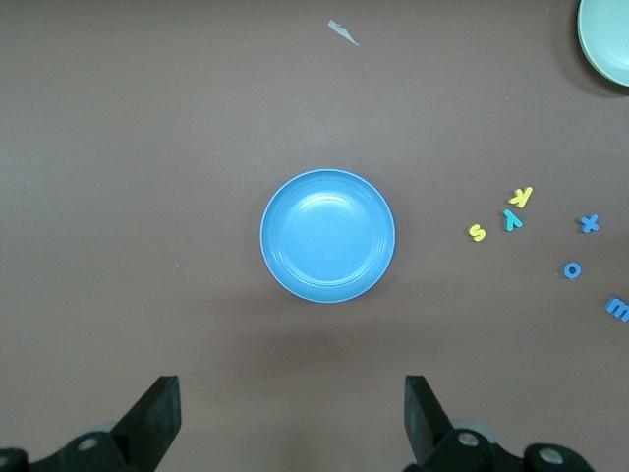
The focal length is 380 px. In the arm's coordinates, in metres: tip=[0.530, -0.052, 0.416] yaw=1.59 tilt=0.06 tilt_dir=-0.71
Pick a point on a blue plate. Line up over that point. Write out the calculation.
Blue plate: at (326, 228)
Spot straight below the gripper: (321, 245)
Error right in the image ≈ 0.008 m
Error up in the image ≈ 0.026 m
Image right, in the arm's axes = (cos(yaw), sin(yaw)) = (cos(1.59), sin(1.59)) = (-0.019, 1.000)
Image up, in the arm's axes = (-sin(yaw), cos(yaw)) = (-1.000, -0.019)
Move = error right × image right + error up × image up = 0.008 × (-0.019, 1.000) + 0.026 × (-1.000, -0.019) = (-0.026, 0.008) m
New position = tip + move = (0.530, -0.052) + (-0.026, 0.008) = (0.504, -0.044) m
Length of the move = √((-0.026)² + 0.008²) = 0.027 m
Already lined up (within 0.02 m)? 0.027 ≥ 0.02, so no
